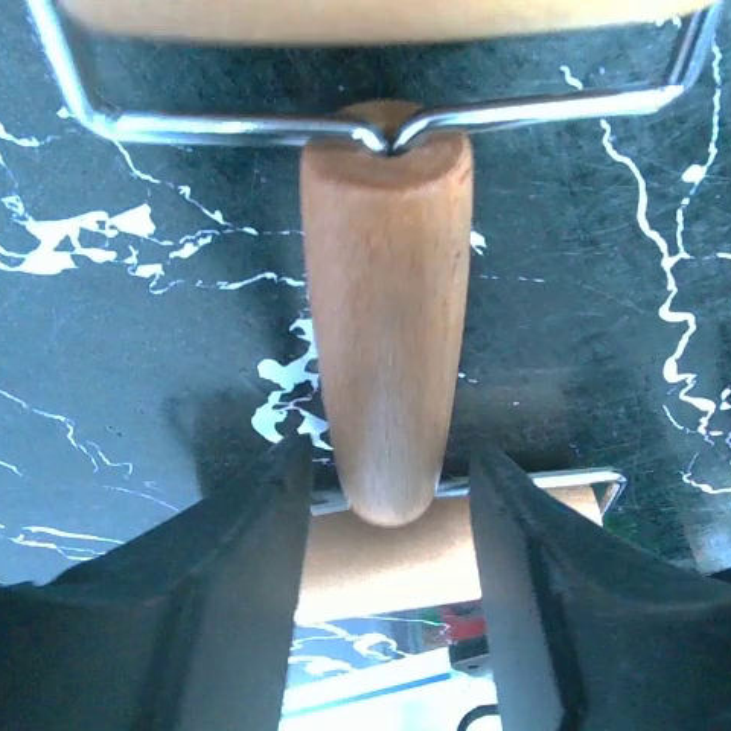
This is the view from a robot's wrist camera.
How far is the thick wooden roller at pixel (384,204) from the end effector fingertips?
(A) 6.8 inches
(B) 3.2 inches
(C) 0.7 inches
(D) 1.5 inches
(B) 3.2 inches
